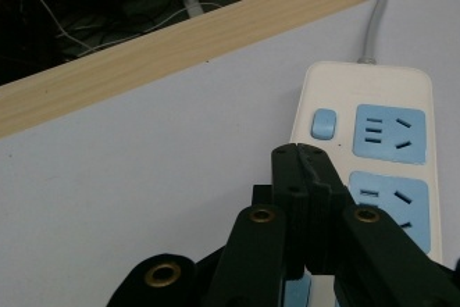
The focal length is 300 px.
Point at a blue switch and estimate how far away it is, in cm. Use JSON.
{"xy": [324, 124], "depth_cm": 15.6}
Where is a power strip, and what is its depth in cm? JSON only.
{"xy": [385, 139], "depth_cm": 14.9}
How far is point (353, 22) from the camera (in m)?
0.246
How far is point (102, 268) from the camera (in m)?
0.159
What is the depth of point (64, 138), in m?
0.213
